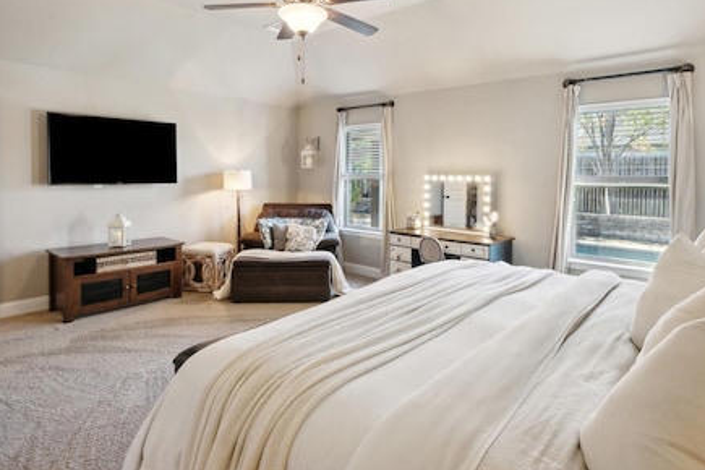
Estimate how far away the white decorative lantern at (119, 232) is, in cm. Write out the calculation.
Opposite edges: (119, 213), (119, 247)
Physical span ≈ 36.1 cm
Span in pixels = 247 - 213 = 34 px
Focal length ≈ 430 px
Depth = focal length · physical span / span in pixels = 430 · 36.1 / 34 = 456.6 cm
